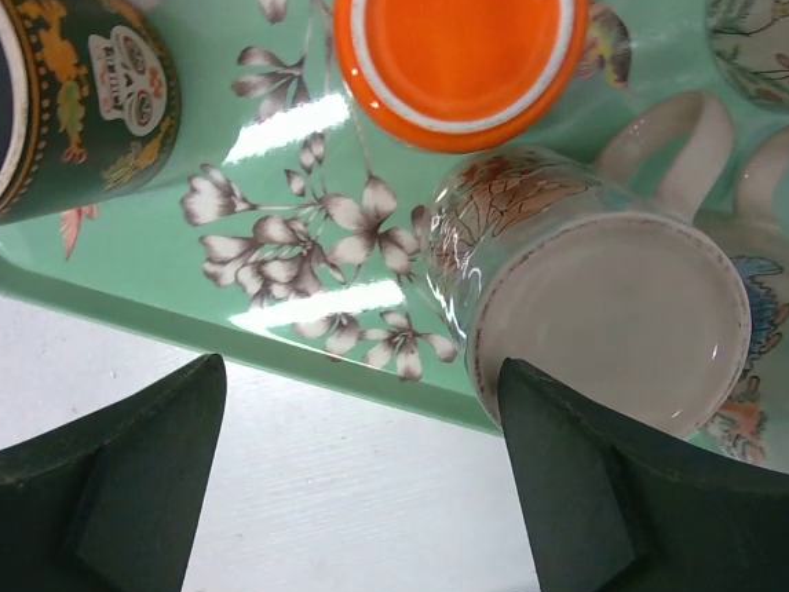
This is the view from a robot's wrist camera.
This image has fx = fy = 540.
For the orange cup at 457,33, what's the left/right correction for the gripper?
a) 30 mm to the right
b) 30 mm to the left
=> a) 30 mm to the right
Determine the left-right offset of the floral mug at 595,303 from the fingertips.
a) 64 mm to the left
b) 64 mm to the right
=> b) 64 mm to the right
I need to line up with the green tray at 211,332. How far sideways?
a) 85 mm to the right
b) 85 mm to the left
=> b) 85 mm to the left
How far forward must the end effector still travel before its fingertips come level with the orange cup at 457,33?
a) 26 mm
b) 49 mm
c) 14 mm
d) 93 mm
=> d) 93 mm
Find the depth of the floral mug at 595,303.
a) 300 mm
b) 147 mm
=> b) 147 mm
